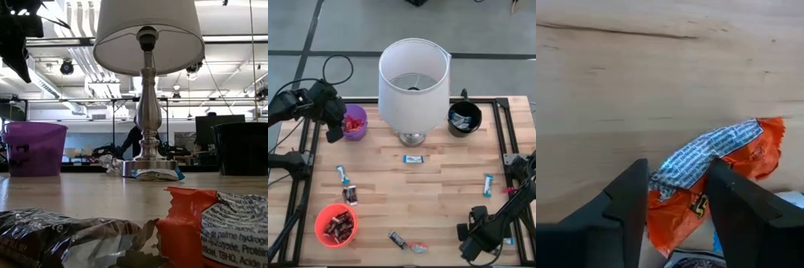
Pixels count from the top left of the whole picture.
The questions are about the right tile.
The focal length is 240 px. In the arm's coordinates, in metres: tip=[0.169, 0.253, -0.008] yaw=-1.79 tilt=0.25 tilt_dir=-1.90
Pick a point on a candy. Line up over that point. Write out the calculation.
Candy: pixel (742, 158)
Where the gripper would land: (682, 173)
Error right in the image: about 0.021 m
Error up in the image: about 0.012 m
Image right, in the arm's axes = (cos(yaw), sin(yaw)) = (cos(-1.79), sin(-1.79)) = (-0.217, -0.976)
Image up, in the arm's axes = (-sin(yaw), cos(yaw)) = (0.976, -0.217)
Move = error right * image right + error up * image up = 0.021 * (-0.217, -0.976) + 0.012 * (0.976, -0.217) = (0.007, -0.023) m
New position = tip + move = (0.169, 0.253) + (0.007, -0.023) = (0.176, 0.230) m
Distance to move = sqrt(0.007^2 + (-0.023)^2) = 0.024 m
Lined up to begin with (within 0.02 m)? 0.024 >= 0.02, so no
